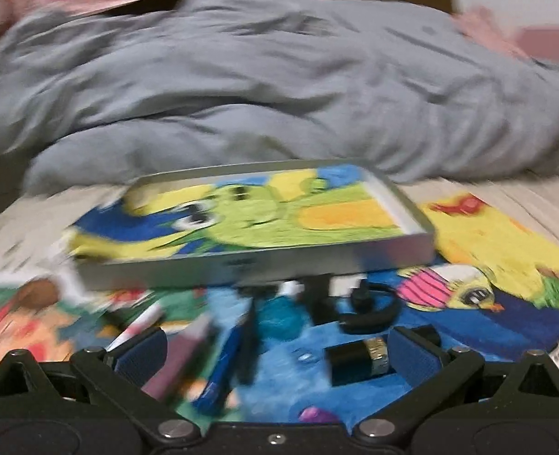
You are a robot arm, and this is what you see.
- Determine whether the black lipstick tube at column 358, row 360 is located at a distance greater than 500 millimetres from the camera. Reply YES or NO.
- NO
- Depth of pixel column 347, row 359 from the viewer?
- 194 millimetres
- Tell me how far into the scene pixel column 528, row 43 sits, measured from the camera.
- 822 millimetres
